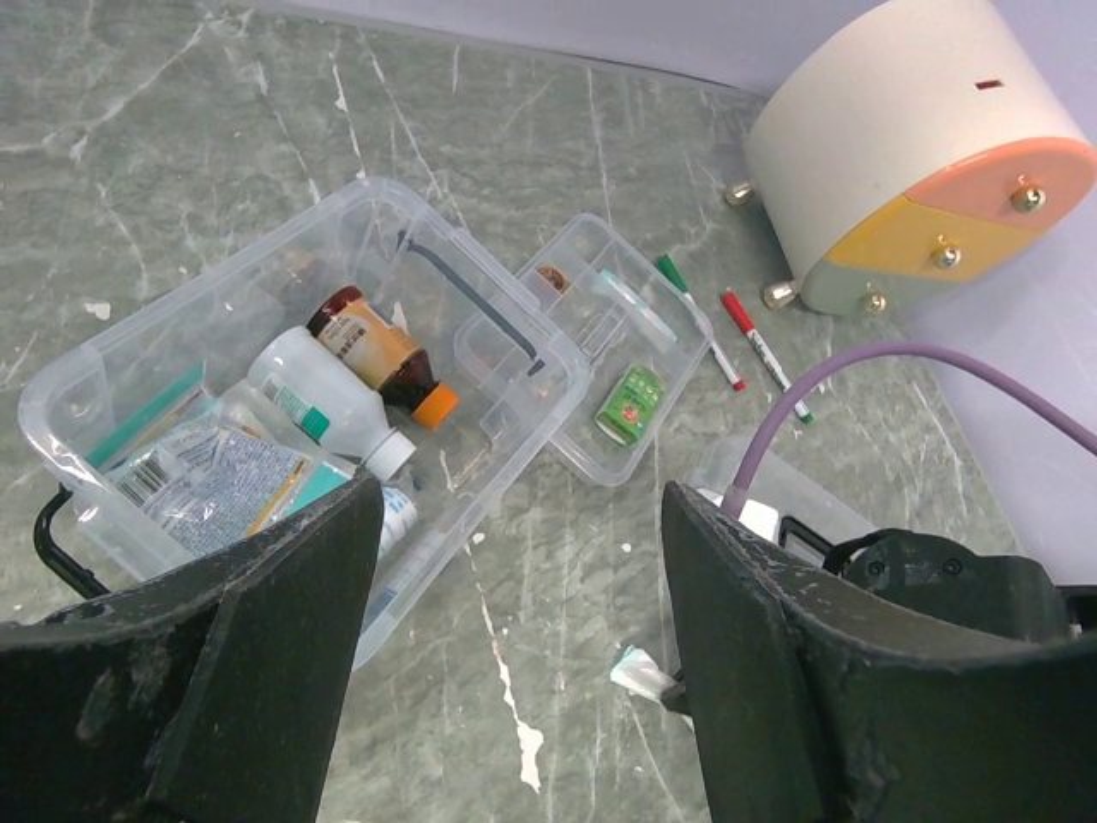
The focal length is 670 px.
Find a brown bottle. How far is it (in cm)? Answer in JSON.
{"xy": [374, 350], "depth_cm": 40.6}
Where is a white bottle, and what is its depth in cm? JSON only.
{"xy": [299, 376], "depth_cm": 37.6}
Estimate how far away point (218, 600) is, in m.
0.080
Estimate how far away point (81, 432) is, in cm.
28.5
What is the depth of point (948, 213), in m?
0.538
